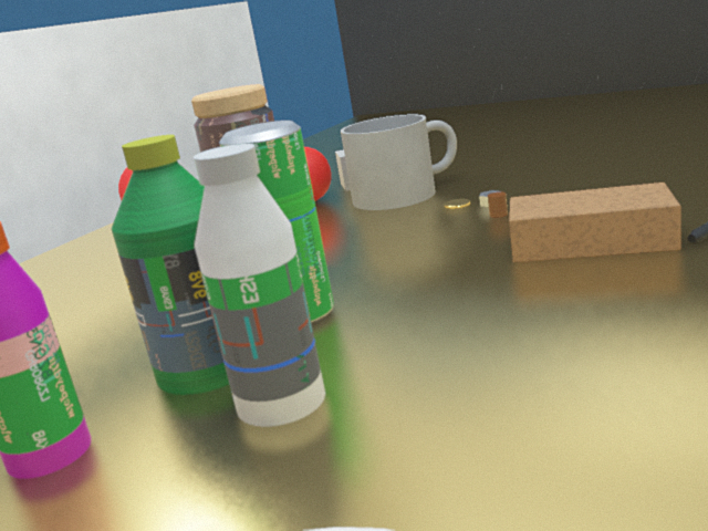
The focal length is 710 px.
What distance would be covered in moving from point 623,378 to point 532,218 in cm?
18.1

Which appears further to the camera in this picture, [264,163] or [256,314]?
[264,163]

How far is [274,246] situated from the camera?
344 millimetres

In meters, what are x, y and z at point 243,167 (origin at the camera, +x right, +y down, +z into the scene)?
(-0.053, -0.047, 0.337)

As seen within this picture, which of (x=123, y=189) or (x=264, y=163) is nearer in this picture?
(x=264, y=163)

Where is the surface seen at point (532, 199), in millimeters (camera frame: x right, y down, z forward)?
(140, -52, 555)

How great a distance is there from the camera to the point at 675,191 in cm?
62.2

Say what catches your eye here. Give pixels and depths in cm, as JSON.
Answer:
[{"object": "plug", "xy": [705, 230], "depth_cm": 50.5}, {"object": "mug", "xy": [393, 160], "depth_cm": 70.4}, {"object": "bottle", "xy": [11, 353], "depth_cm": 34.0}, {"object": "box", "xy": [594, 222], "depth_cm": 50.5}]

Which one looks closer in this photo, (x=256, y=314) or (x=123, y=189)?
(x=256, y=314)

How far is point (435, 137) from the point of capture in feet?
3.413

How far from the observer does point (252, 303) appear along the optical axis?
1.135 feet

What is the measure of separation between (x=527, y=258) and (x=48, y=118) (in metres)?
0.808

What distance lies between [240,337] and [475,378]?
127mm

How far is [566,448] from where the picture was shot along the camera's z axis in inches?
12.32

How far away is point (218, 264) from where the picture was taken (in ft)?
1.120

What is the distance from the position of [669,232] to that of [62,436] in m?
0.409

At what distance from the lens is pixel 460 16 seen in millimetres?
1226

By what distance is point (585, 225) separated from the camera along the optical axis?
506 millimetres
